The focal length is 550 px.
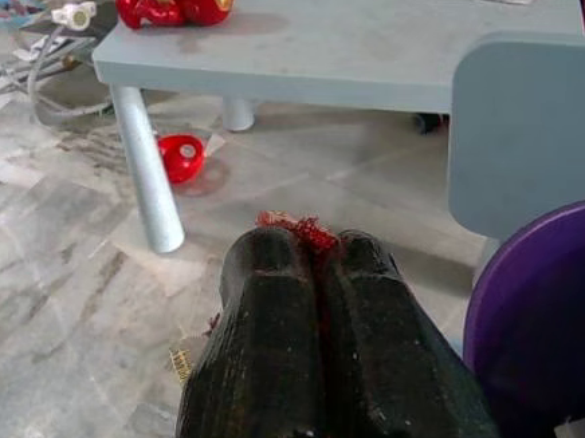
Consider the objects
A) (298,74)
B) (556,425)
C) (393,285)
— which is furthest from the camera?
(298,74)

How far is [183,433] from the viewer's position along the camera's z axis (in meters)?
0.06

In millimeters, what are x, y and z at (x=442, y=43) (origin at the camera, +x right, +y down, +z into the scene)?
(214, -253, 785)

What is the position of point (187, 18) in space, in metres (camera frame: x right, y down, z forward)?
(-0.171, -0.325, 0.865)

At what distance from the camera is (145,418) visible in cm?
92.0

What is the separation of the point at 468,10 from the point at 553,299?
584 millimetres

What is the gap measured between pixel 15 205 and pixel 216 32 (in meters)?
0.76

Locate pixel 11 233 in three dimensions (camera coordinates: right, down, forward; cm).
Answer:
(-65.4, 3.5, 123.5)

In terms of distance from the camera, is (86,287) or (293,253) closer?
(293,253)

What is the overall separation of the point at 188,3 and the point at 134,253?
0.56m

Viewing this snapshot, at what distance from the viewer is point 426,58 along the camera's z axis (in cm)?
76.3

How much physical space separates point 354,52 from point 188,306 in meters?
0.58

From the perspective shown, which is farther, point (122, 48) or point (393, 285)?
point (122, 48)

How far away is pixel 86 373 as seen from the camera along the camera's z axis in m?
0.98

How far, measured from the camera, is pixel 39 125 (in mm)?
1541

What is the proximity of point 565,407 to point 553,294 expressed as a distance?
6.43 inches

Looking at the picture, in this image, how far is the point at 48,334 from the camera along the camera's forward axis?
1.04 m

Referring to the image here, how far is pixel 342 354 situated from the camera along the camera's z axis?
66 mm

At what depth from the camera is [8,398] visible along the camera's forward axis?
950mm

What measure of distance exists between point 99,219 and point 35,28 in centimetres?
56.3

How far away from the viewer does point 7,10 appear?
1468 mm

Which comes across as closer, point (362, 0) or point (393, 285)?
point (393, 285)

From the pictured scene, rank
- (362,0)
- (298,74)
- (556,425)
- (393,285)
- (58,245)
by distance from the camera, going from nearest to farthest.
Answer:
(393,285) < (556,425) < (298,74) < (362,0) < (58,245)
